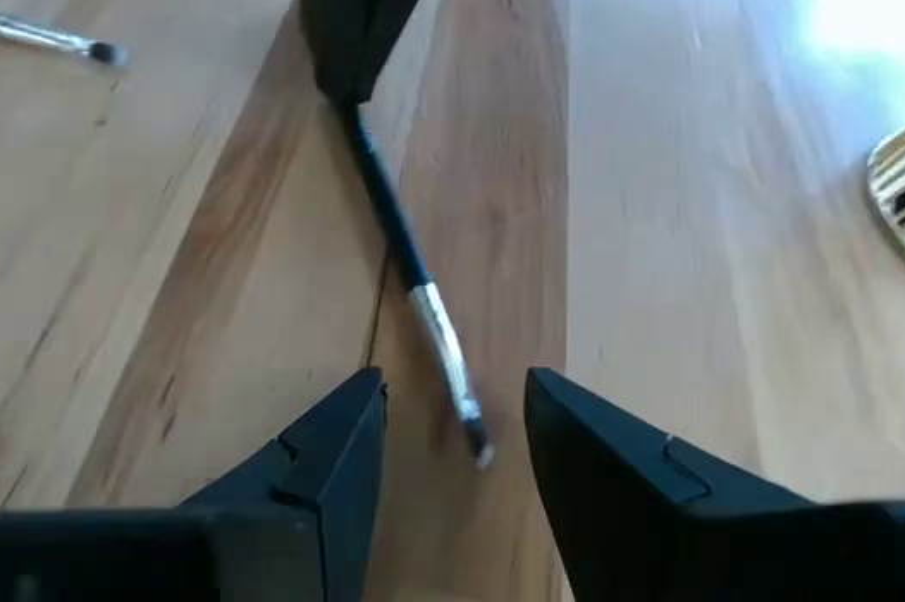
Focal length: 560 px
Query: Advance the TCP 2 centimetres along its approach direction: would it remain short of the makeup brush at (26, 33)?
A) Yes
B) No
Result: A
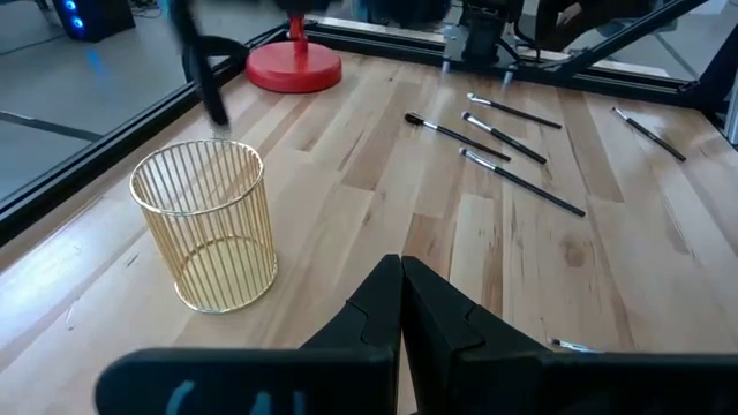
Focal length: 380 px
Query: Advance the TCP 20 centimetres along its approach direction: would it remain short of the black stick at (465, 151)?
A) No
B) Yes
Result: B
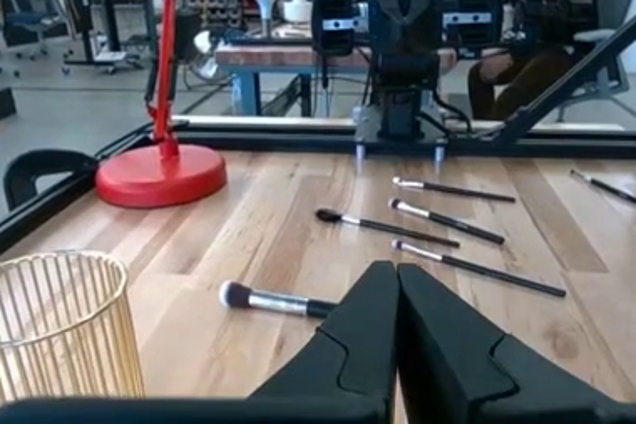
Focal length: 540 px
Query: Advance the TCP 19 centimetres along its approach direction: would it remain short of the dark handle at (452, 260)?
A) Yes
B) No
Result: A
